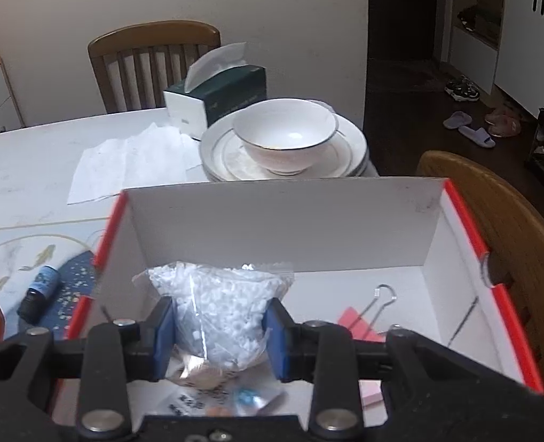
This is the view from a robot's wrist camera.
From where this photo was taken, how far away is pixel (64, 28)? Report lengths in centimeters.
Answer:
about 107.5 cm
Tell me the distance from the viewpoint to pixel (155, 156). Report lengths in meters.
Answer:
about 0.547 m
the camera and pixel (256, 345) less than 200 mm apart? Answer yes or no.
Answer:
yes
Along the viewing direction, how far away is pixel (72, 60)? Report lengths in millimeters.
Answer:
about 1157 mm
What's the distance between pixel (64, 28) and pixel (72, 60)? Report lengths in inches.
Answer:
about 4.9 in
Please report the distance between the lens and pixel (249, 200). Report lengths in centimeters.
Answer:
about 32.7 cm
